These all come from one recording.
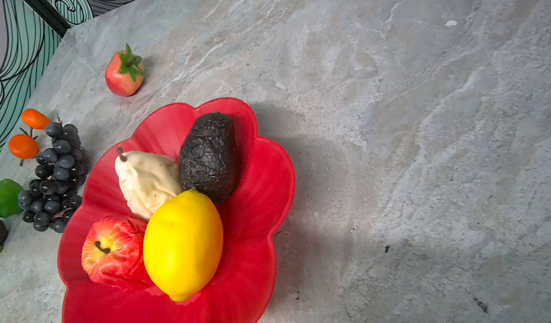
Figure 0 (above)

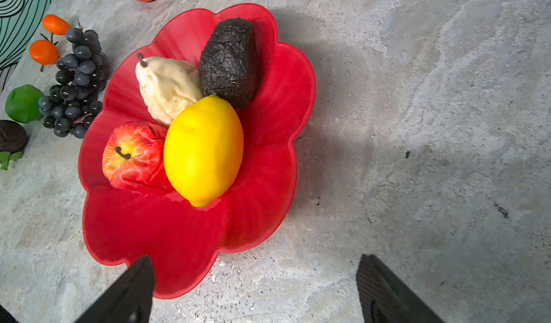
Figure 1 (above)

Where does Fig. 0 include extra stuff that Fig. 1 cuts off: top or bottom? top
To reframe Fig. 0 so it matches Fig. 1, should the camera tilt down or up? down
